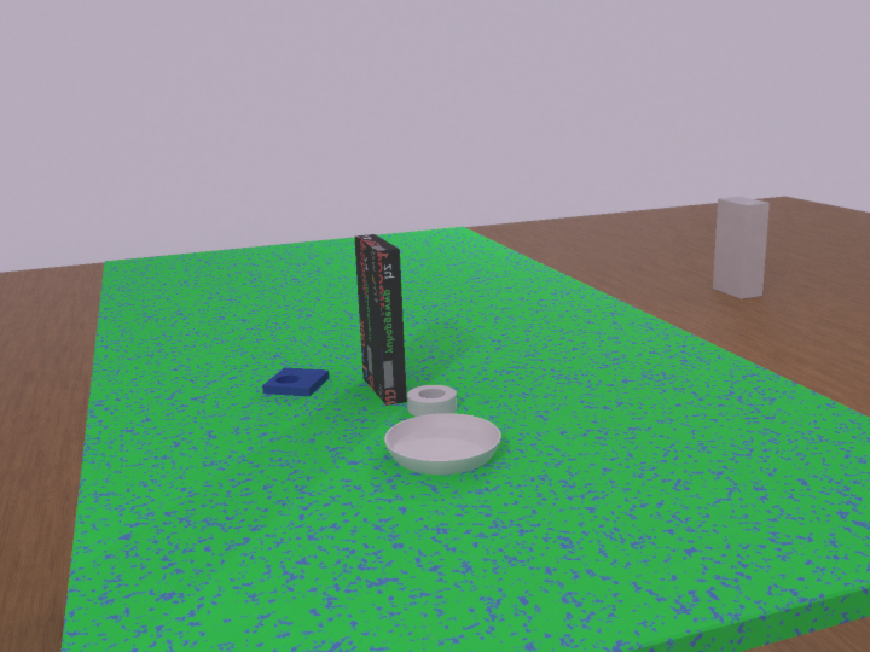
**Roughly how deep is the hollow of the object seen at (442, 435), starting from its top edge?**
1.4 centimeters

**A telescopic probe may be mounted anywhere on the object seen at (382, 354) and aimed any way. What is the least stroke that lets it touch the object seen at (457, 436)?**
8.9 centimeters

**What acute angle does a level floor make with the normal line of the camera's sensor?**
17°

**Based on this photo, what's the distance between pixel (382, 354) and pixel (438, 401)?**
8.9 centimeters

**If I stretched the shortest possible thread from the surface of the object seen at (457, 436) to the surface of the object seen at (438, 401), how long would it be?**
3.4 centimeters

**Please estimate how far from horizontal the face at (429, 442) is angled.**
0°

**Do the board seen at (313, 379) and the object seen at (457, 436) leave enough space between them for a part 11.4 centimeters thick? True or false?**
true

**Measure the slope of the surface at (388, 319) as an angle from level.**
90°

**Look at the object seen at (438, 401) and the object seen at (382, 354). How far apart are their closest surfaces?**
0.9 centimeters

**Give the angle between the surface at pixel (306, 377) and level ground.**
1°

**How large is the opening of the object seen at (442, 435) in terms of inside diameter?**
11.8 centimeters

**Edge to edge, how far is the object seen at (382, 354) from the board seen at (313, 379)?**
4.6 centimeters

